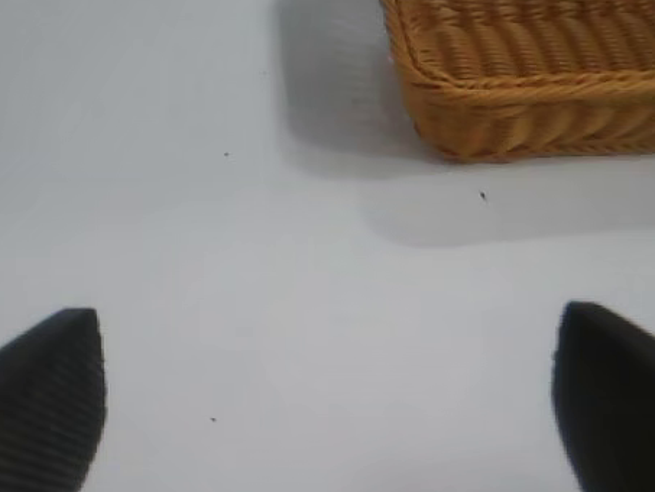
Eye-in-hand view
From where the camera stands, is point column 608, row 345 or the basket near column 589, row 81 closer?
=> point column 608, row 345
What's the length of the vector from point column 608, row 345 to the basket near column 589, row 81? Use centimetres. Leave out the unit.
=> 28.4
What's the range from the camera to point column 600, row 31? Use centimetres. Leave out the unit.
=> 49.8
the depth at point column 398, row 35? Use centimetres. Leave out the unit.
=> 38.2
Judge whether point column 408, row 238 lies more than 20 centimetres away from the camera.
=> yes
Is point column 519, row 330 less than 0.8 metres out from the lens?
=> yes
